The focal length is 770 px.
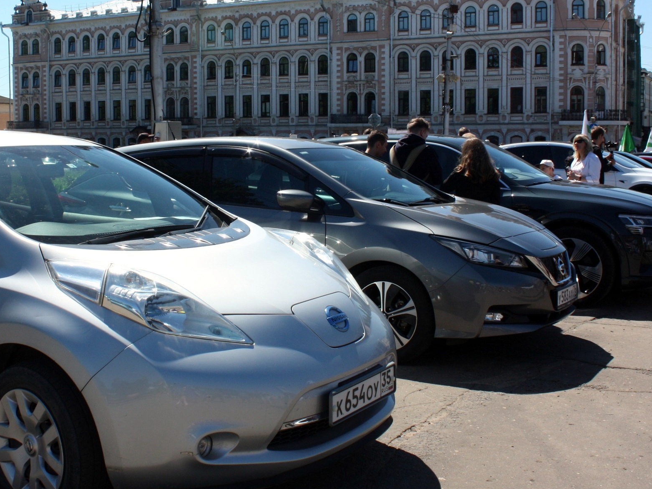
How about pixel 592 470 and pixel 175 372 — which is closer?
pixel 175 372

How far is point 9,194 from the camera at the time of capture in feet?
11.7

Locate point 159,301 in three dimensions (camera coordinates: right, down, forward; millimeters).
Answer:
(-657, 226, 3018)

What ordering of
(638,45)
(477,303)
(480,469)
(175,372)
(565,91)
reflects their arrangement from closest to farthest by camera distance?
(175,372) → (480,469) → (477,303) → (565,91) → (638,45)

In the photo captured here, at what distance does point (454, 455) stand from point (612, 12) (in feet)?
221

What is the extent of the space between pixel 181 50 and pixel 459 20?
88.5ft

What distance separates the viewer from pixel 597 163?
11789mm

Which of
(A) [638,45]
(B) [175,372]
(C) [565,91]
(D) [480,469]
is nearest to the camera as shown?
(B) [175,372]

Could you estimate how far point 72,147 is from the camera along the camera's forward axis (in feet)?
14.3

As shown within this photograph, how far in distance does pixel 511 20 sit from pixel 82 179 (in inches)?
2547

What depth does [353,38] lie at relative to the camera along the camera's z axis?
6815cm

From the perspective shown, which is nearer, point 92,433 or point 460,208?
point 92,433

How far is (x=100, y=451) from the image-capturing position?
297 cm

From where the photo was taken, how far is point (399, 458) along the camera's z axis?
394cm

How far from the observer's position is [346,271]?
4.21m

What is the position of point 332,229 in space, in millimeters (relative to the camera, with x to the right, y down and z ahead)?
(43, -117, 5858)

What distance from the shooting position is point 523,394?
5.06 meters

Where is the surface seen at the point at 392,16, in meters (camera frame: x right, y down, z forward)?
(5.69, -19.67, 66.83)

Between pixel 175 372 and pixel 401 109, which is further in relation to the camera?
pixel 401 109

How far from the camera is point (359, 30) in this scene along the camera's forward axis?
2684 inches

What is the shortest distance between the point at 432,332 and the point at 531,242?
1.03 meters

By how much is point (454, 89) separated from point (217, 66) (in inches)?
904

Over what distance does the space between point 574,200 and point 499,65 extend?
59.8 meters
